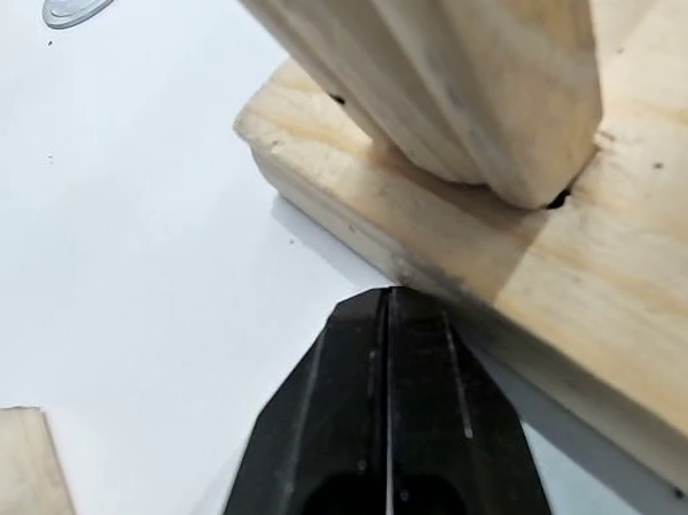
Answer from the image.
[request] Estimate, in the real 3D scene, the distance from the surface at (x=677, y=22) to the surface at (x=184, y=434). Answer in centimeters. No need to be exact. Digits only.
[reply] 14
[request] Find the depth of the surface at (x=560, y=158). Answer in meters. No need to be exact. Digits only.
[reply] 0.06
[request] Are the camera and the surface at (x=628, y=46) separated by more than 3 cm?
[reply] yes
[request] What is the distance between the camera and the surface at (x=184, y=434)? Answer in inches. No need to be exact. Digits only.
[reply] 4
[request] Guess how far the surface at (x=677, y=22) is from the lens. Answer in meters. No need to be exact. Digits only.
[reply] 0.07
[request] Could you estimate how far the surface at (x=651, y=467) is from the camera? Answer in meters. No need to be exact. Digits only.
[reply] 0.07
